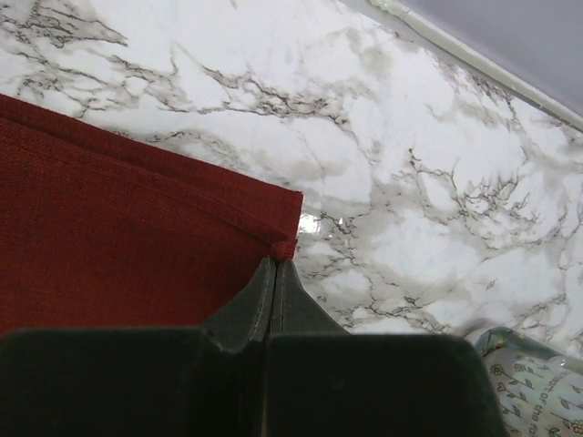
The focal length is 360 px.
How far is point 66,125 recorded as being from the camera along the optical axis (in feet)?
0.559

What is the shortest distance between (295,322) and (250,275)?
0.131 meters

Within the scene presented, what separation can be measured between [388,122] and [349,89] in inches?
1.62

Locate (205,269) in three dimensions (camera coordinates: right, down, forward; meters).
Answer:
(-0.049, 0.026, 0.199)

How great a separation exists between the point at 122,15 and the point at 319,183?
5.70 inches

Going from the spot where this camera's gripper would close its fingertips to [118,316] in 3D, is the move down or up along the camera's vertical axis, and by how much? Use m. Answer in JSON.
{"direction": "down", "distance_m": 0.030}

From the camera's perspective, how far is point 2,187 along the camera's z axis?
0.158 m

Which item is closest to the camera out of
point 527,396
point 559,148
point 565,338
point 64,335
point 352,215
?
point 64,335

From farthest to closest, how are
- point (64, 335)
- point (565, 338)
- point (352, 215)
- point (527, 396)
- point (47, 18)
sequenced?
1. point (565, 338)
2. point (527, 396)
3. point (352, 215)
4. point (47, 18)
5. point (64, 335)

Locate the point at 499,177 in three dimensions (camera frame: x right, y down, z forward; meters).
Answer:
(0.193, -0.042, 0.333)

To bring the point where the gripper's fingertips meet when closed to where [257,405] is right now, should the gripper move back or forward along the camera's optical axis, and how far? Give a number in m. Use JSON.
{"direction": "back", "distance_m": 0.085}

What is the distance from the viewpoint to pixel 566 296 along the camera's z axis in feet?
1.375

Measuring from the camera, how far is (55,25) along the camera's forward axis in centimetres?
16.6

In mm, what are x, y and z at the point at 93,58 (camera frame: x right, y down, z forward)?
(-99, -81, 174)

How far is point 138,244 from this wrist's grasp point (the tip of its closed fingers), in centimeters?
8.2

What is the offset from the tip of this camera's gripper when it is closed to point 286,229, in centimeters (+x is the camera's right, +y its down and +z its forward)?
(0.2, -1.4, 7.9)

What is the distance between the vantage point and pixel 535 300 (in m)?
0.389

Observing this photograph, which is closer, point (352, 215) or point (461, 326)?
point (352, 215)

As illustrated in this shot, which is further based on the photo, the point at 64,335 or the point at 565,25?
the point at 565,25

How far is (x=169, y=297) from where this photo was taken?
19.4cm

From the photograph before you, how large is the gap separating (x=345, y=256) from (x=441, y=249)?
10.1cm

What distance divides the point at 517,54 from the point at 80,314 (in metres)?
0.381

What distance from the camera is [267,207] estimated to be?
0.221 meters

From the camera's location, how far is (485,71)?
30.6cm

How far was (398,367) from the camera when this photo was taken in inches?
1.25

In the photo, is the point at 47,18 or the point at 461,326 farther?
the point at 461,326

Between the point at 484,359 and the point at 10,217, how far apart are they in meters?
0.384
